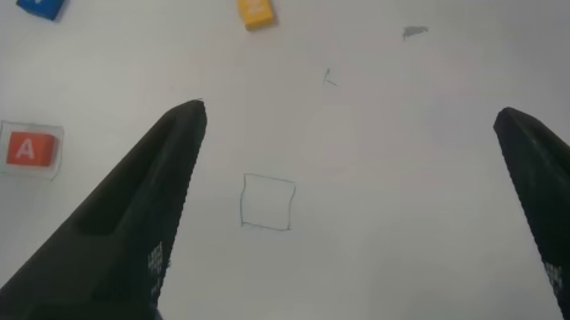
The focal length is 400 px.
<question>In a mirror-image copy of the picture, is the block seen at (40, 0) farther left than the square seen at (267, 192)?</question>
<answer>no</answer>
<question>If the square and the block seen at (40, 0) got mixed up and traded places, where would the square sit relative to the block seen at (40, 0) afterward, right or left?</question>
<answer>left</answer>
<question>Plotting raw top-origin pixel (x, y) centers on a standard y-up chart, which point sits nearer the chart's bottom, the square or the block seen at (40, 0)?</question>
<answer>the block</answer>
